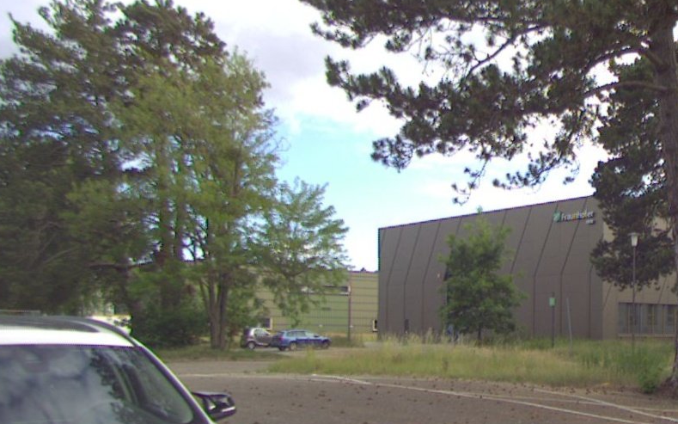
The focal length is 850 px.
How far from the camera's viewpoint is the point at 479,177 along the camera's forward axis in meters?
12.9

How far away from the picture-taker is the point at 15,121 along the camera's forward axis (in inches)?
1839

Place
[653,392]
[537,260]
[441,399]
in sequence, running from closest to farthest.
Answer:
[441,399], [653,392], [537,260]

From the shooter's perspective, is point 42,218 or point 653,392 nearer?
point 653,392

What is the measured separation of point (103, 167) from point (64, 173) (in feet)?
5.81

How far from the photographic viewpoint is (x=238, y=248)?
4241 cm

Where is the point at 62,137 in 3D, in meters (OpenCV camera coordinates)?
(-14.42, -3.64, 50.71)

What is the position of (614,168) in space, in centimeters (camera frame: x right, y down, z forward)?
(1509, -248, 4566)

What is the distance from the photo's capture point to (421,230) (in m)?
71.7

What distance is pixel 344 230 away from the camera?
42.7 metres

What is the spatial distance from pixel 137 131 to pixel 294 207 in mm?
7478

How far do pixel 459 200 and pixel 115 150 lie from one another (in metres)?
35.6

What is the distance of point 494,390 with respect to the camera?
16.2 meters

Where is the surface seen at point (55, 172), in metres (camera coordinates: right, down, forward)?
(-13.88, -1.71, 47.52)

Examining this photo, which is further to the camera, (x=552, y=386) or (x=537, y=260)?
(x=537, y=260)

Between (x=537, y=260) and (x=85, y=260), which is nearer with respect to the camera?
(x=85, y=260)

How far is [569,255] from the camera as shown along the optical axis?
185 ft

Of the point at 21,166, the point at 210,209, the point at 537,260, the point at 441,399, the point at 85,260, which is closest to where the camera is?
the point at 441,399

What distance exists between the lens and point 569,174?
69.6ft

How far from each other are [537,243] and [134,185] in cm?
2706

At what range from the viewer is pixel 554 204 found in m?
58.1

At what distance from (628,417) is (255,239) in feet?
96.8

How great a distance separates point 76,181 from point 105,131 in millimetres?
5605
